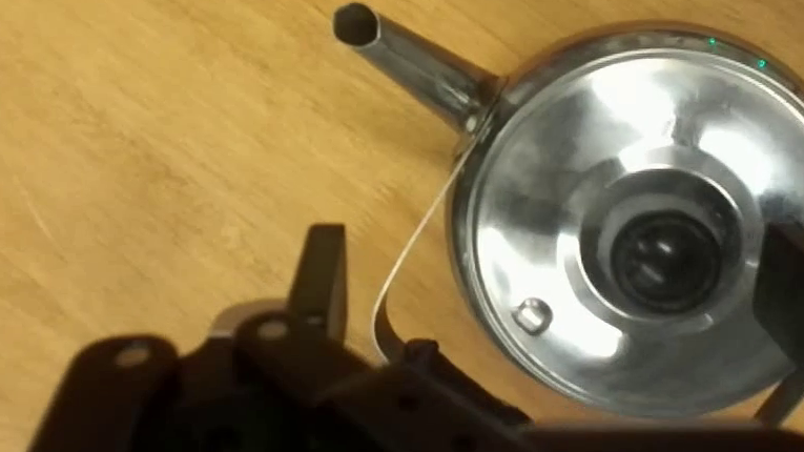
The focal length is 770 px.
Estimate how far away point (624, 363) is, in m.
0.20
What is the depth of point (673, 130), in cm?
18.6
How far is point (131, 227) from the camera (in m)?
0.31
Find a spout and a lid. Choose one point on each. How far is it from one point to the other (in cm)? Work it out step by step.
Spout: at (423, 68), depth ≈ 21.8 cm
Lid: at (554, 153), depth ≈ 19.3 cm
Offset in the image plane ≈ 4.1 cm
Depth offset = 21.8 − 19.3 = 2.5 cm
Total distance = √(offset in the image plane² + depth offset²) = √(4.1² + 2.5²) = 4.8 cm
